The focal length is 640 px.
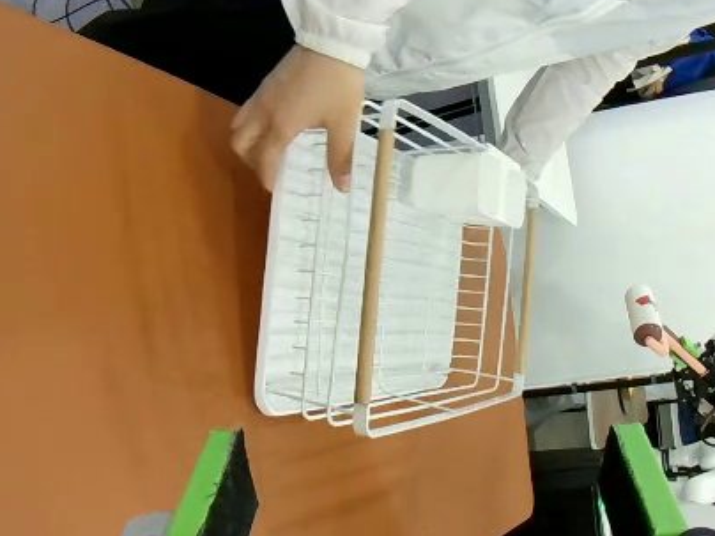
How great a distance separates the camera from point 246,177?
2.209ft

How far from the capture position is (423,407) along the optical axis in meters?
0.875

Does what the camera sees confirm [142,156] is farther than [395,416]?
No

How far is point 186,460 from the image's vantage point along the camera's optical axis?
1.750 ft

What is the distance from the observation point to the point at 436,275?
996 mm

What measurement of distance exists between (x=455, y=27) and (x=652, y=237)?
1.519 meters

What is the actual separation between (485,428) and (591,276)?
1.142 meters

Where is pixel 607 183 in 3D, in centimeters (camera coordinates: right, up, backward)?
(83.0, 28.5, -201.3)

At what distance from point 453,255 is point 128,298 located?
0.660m

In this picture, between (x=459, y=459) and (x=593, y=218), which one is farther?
(x=593, y=218)

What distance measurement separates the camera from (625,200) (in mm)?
1986

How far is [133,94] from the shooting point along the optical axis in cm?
55.5

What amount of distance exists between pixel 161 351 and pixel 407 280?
454 mm

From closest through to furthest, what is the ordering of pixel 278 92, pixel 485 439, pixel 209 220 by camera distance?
pixel 278 92
pixel 209 220
pixel 485 439

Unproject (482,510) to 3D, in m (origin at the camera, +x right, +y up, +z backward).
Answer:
(0.201, -0.403, -0.999)

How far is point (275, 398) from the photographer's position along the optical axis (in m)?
0.637

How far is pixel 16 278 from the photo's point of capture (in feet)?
1.411

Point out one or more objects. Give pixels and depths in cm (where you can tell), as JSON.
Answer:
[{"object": "roller", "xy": [650, 313]}, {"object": "rack", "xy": [388, 298]}, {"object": "table", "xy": [34, 275], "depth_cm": 44.4}]
